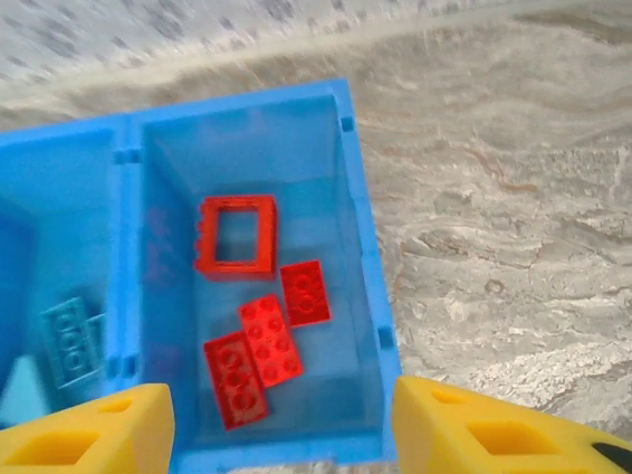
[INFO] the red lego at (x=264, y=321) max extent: 6.3cm
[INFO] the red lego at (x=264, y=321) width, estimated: 3.1cm
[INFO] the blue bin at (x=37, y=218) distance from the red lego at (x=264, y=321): 23.5cm
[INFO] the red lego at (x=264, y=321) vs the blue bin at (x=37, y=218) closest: the red lego
